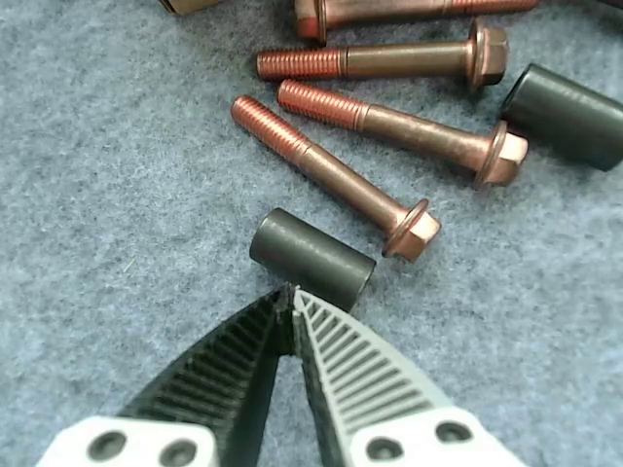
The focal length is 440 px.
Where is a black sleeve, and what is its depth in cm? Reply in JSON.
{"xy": [311, 261], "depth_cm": 12.3}
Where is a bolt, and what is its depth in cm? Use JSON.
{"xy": [331, 179], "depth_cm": 13.2}
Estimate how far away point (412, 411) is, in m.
0.080
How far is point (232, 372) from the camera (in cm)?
9.2
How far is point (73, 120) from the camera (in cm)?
15.3
